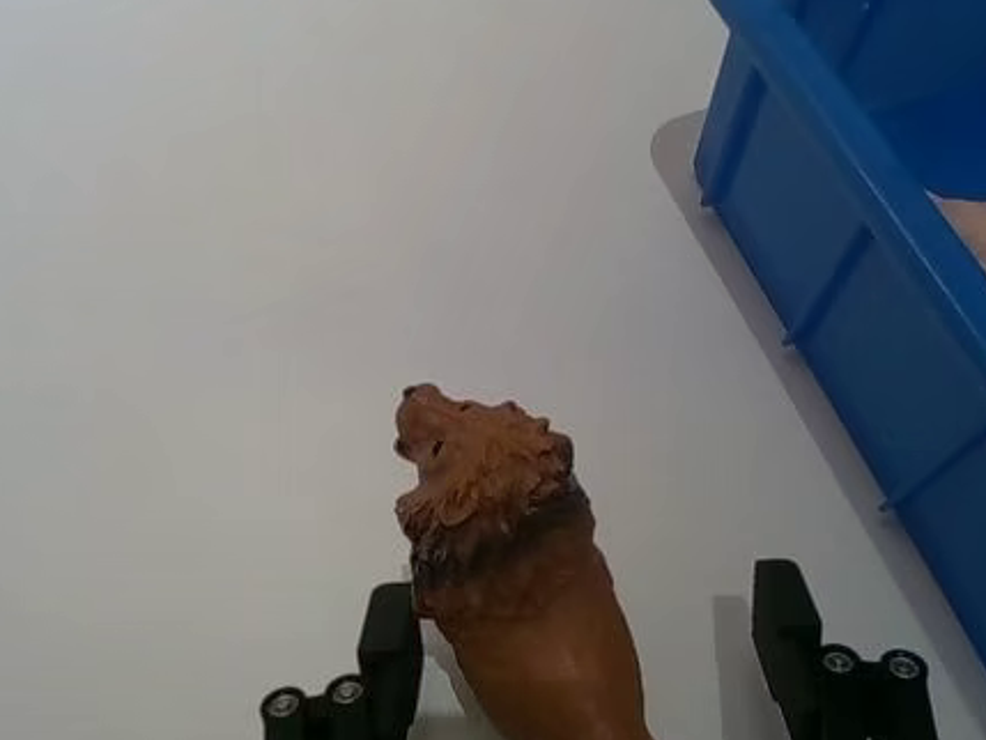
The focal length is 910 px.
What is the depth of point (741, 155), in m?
0.227
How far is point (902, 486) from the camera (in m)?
0.204
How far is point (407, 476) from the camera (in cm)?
20.8
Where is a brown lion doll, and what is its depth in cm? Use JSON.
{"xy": [515, 587], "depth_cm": 15.6}
